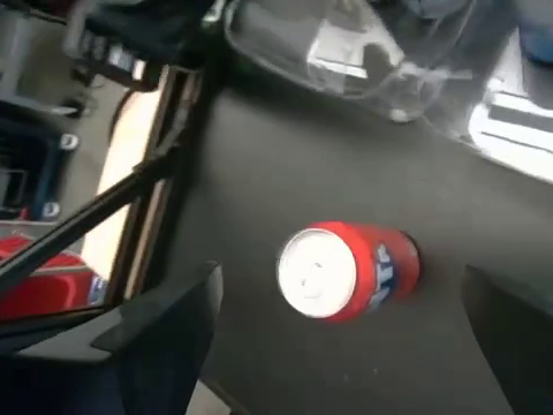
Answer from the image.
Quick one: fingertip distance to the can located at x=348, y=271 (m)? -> 0.115 m
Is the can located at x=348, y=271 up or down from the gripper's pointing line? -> down
